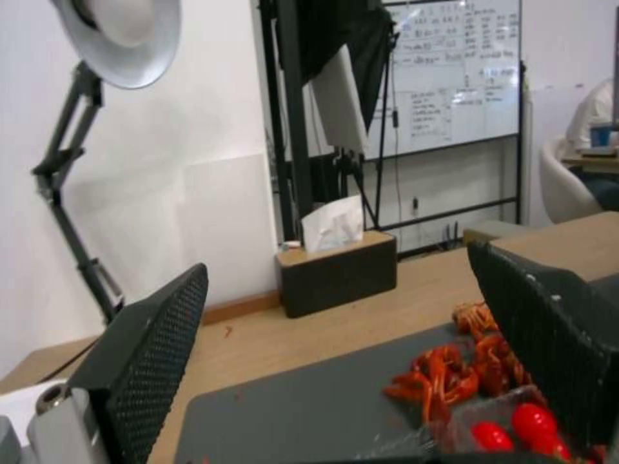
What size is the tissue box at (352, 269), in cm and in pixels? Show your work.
True span ~ 22.8 cm
Opposite edges: (279, 287), (396, 259)
Span in pixels = sqrt((396 - 279)**2 + (287 - 259)**2) = 120 px
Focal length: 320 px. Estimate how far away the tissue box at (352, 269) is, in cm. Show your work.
Depth = focal length * true span / span in pixels = 320 * 22.8 / 120 = 60.8 cm
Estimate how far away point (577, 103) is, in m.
2.79
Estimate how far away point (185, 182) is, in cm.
59.5
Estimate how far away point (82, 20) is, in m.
0.28
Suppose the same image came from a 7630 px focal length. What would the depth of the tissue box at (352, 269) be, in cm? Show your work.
Depth = focal length * true span / span in pixels = 7630 * 22.8 / 120 = 1449.7 cm
